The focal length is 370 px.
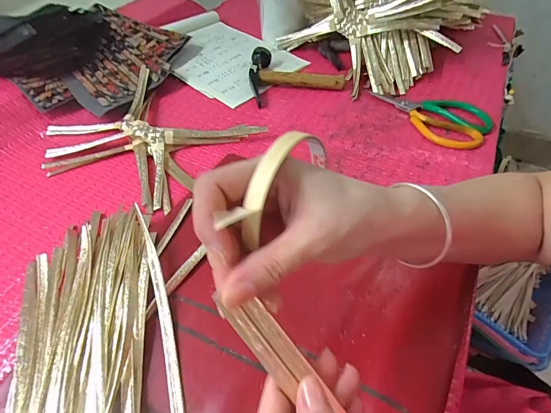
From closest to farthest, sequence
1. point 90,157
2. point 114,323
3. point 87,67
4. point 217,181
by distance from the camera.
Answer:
point 217,181 < point 114,323 < point 90,157 < point 87,67

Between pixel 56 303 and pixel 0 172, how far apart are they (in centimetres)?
26.8

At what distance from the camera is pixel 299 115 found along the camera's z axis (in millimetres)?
557

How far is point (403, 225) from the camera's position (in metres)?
0.202

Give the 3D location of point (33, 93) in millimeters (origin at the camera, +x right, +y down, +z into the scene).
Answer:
(-364, -170, 549)

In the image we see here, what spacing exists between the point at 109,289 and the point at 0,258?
0.533 feet

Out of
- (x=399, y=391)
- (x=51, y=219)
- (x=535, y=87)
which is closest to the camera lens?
(x=399, y=391)

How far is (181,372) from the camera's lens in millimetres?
291

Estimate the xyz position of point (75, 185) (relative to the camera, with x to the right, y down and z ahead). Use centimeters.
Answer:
(-25.7, -2.8, 46.9)

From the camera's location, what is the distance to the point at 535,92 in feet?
4.577

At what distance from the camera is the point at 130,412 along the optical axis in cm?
26.4

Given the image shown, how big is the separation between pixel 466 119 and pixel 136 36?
0.571 meters

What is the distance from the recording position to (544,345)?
2.841 feet

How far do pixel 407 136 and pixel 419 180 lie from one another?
3.26 inches

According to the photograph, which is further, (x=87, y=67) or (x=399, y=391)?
(x=87, y=67)

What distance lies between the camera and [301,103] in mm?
578

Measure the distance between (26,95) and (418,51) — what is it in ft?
1.998

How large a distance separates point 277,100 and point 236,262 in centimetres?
46.6

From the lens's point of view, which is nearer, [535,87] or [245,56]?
[245,56]

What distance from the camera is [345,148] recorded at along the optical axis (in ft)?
1.650

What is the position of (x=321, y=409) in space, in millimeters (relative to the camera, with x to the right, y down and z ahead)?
(21, 93, 167)

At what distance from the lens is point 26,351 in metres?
0.295

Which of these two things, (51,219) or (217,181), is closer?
(217,181)
